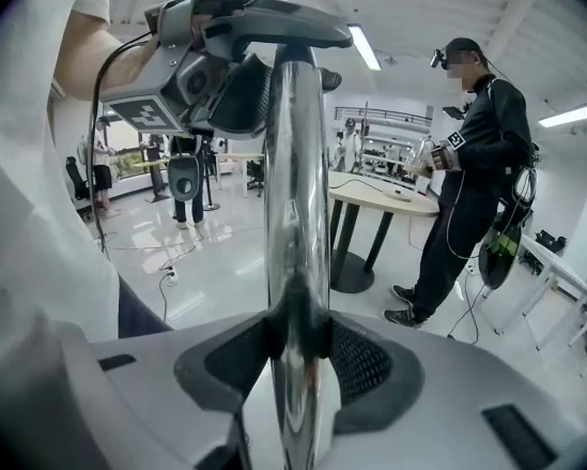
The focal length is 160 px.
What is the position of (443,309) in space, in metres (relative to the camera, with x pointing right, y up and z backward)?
(1.216, -0.623, -0.956)

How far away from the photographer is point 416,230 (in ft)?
7.34

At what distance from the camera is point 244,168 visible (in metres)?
2.65

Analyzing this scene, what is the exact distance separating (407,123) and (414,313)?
372.5 centimetres

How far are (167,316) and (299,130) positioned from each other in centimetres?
124.3

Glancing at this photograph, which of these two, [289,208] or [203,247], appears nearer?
[289,208]

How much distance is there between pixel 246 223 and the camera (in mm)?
2034

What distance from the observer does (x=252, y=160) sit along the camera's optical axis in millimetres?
2776

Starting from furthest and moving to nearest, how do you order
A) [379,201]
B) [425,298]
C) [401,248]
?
1. [401,248]
2. [425,298]
3. [379,201]

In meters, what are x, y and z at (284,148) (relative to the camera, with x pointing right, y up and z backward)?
(-0.006, 0.055, -0.094)

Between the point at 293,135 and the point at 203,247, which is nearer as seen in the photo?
the point at 293,135

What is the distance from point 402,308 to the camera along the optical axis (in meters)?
1.00

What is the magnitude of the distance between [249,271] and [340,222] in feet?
5.05

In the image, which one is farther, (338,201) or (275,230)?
(338,201)

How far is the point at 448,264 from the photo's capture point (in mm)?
571

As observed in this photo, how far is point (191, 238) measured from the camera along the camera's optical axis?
164.5 cm

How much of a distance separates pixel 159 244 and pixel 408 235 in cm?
322.5

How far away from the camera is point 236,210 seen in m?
2.38

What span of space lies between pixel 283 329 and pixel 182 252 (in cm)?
171.3

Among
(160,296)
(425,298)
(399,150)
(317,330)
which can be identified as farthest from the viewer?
(399,150)

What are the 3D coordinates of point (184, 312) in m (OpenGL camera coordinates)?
(-0.706, -0.498, -0.884)

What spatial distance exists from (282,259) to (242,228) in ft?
6.29

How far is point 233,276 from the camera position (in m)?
1.23
